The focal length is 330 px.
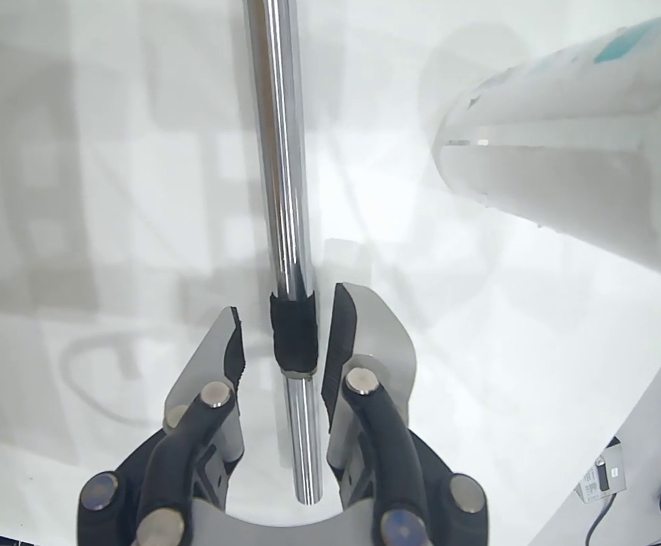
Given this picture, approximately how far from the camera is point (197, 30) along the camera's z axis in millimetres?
111

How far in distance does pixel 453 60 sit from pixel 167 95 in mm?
101

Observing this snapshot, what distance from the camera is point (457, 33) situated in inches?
4.44

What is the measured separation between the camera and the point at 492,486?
0.189 meters

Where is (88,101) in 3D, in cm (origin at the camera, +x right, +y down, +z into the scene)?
(-9.0, -6.4, 11.5)

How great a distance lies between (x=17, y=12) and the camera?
10.8cm

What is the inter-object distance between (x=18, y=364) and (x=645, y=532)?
1.907 meters

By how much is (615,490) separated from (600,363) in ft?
3.867

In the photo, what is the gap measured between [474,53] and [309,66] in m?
0.055

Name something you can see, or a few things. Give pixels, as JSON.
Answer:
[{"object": "metal rod", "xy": [276, 142]}]

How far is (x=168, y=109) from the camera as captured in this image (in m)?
0.118

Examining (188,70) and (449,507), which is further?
(188,70)

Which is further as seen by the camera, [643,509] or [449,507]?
[643,509]

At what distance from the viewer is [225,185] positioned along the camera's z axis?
0.128 meters

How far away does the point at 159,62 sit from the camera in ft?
0.369

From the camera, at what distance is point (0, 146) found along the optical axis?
0.403 feet

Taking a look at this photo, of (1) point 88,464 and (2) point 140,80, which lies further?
(1) point 88,464

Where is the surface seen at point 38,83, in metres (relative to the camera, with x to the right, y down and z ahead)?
(-0.114, -0.075, 0.117)
